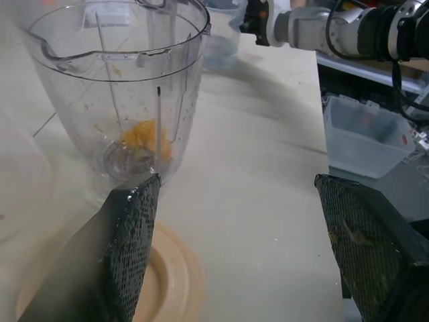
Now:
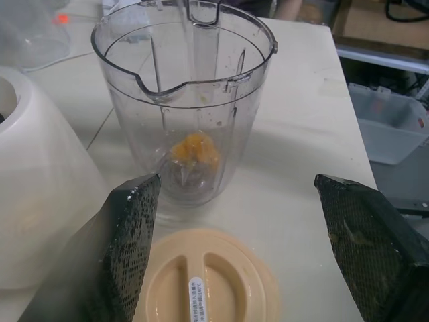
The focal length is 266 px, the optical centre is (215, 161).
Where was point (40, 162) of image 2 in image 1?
out of view
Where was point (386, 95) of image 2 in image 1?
[374, 110]
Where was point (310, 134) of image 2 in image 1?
[277, 135]
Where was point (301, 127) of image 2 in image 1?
[269, 127]
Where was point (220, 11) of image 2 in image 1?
out of view
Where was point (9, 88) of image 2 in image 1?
out of view
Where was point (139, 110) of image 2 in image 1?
[56, 80]
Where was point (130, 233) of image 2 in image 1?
on the gripper
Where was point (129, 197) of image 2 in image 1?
on the gripper
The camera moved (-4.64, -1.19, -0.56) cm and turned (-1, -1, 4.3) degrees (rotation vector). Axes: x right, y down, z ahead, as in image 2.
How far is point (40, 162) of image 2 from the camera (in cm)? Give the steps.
Same point in image 1: out of view, so can't triangulate
Depth ≈ 17.7 cm
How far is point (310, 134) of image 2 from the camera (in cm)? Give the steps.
Same point in image 1: (277, 135)
Lens distortion: small
With the camera's turn undone = (277, 135) rotated by (1, 1, -4.3) degrees = (280, 125)
Disparity in x = 280 - 310 = -30 px
Pixels from centre = 280 - 215 = 65 px
Depth = (focal length × move right - pixels from centre × move ahead) / disparity = (266 × (-4.64) - 65 × (-0.56)) / (-30) = (-1234.24 - (-36.4)) / (-30) = -1197.84 / (-30) = 39.9 cm
